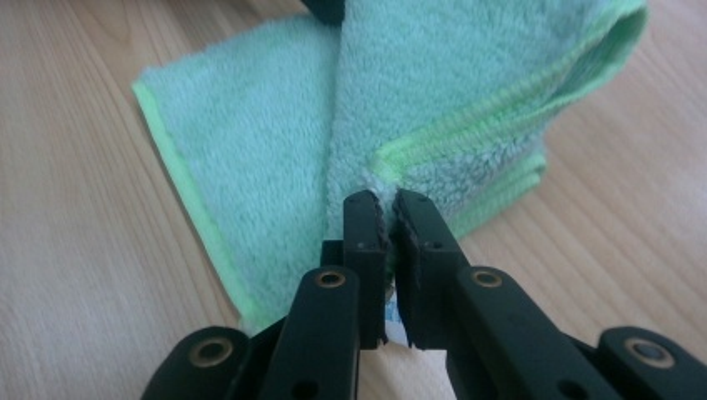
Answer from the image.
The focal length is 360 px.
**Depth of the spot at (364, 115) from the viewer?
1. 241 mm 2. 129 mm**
2

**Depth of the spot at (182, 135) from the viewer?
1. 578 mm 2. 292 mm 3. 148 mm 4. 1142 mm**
3

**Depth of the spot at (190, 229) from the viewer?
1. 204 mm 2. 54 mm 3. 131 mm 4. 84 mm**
3

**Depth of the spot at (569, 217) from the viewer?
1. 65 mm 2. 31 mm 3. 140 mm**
3

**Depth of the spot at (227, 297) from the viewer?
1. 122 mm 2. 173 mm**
1

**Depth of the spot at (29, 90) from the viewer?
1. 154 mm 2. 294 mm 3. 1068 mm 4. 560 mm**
1

